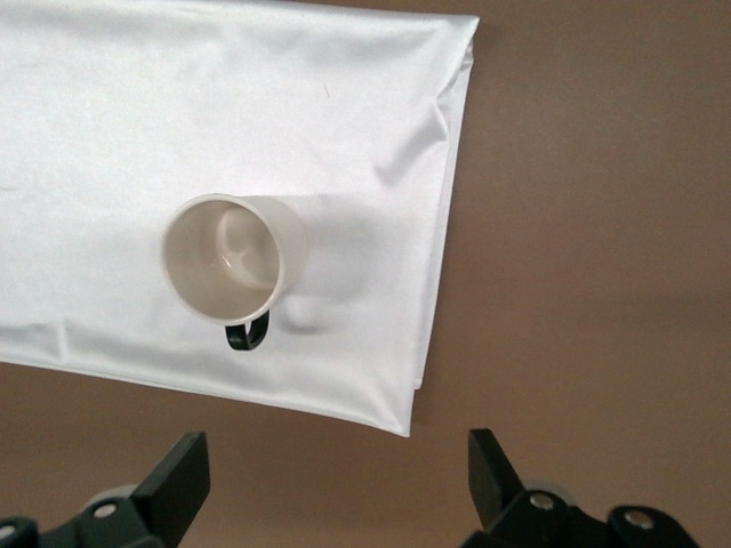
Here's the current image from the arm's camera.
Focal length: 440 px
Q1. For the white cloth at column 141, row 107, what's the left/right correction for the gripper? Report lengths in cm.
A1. left by 18.5 centimetres

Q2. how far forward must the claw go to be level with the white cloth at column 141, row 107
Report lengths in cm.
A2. 24.3 centimetres

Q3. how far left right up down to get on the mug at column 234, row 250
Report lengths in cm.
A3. left by 10.7 centimetres, up by 5.5 centimetres

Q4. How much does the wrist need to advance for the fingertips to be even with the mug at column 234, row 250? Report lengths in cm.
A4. 24.4 centimetres

